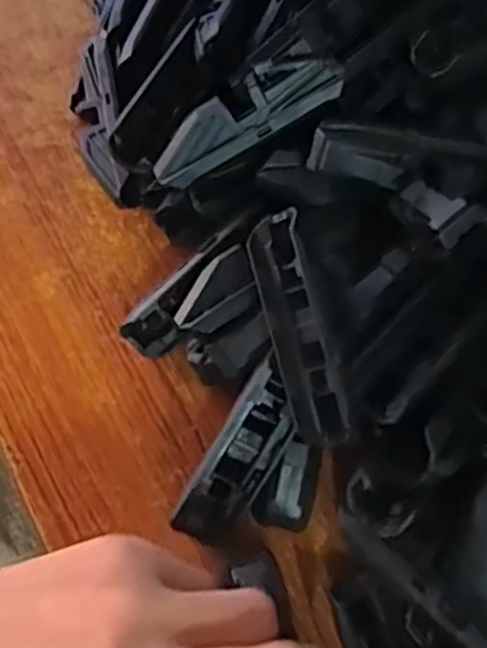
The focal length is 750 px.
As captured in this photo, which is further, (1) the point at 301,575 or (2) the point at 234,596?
(1) the point at 301,575

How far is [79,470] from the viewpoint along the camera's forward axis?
10.65 inches

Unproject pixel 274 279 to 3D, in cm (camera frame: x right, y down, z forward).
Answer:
(1.0, -1.4, 24.1)

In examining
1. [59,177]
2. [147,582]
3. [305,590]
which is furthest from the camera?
[59,177]

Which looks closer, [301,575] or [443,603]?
[443,603]

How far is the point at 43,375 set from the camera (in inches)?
10.89

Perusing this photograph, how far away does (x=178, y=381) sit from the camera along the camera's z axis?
28.0cm

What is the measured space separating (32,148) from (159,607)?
0.622 ft

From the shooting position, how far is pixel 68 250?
0.965 ft

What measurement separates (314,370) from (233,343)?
0.097 ft

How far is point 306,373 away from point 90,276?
10.2 centimetres

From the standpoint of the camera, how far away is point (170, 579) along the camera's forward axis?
215mm

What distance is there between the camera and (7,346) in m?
0.279

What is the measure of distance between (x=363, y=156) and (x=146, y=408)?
0.120m

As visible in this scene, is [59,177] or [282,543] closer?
[282,543]

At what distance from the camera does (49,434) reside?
273mm

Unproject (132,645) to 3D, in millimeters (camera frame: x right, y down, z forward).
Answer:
(-28, 81, 194)

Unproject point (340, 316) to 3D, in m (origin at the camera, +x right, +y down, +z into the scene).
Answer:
(0.031, -0.003, 0.239)

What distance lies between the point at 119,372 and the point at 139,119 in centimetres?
9.5

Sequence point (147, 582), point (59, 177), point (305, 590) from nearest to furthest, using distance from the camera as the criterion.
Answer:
point (147, 582) < point (305, 590) < point (59, 177)

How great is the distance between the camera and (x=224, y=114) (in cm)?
25.5

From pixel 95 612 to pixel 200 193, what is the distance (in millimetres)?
141

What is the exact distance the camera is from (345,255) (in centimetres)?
25.6
